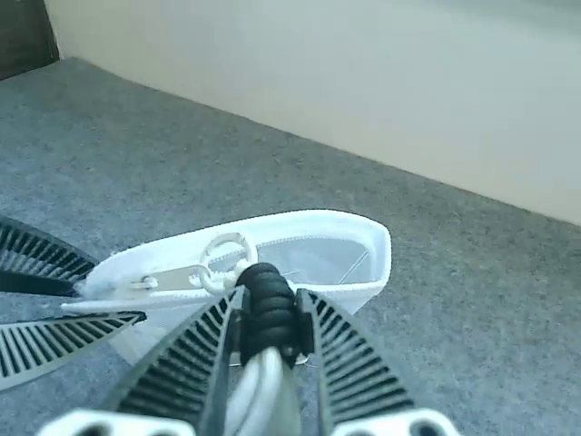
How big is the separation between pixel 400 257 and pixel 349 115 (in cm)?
22.3

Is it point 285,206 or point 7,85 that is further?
point 7,85

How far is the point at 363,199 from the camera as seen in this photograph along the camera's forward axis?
0.506m

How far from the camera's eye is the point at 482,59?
448mm

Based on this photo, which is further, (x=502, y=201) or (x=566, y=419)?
(x=502, y=201)

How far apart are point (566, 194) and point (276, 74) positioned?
1.310ft

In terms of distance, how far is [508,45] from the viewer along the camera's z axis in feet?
1.409

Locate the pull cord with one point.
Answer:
[270,311]

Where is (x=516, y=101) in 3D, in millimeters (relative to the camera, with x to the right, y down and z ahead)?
(241, -131, 458)

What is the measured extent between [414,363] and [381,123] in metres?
0.318

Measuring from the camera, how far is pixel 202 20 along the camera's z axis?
1.869ft

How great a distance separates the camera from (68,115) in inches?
23.71

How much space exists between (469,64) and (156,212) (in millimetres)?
387

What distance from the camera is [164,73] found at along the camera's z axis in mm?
657

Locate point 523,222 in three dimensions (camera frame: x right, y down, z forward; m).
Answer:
(0.268, 0.005, 0.496)

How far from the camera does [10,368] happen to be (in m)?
0.136

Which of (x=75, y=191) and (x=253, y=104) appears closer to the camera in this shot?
(x=75, y=191)

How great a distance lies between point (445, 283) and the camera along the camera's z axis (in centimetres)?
41.5
